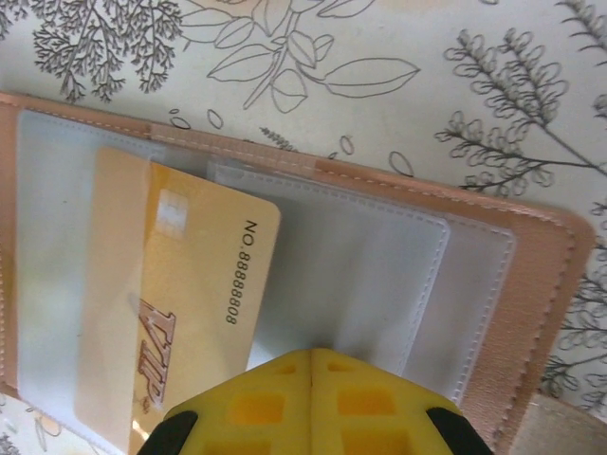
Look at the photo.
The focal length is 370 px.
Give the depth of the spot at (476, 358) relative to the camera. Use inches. 3.4 in.
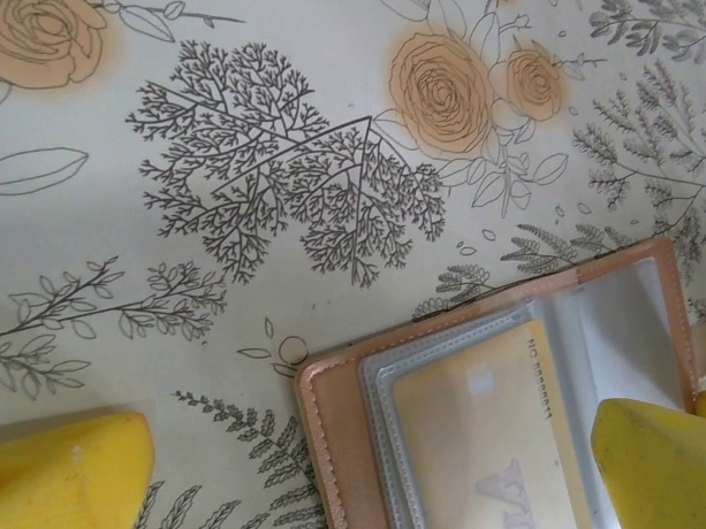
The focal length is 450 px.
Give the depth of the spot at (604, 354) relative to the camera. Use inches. 6.1 in.
